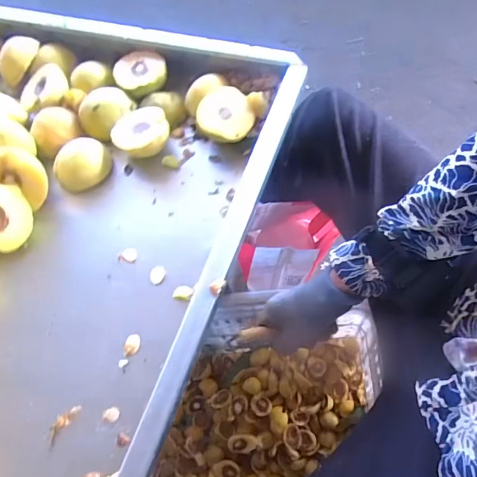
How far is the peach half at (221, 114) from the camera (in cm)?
46.4
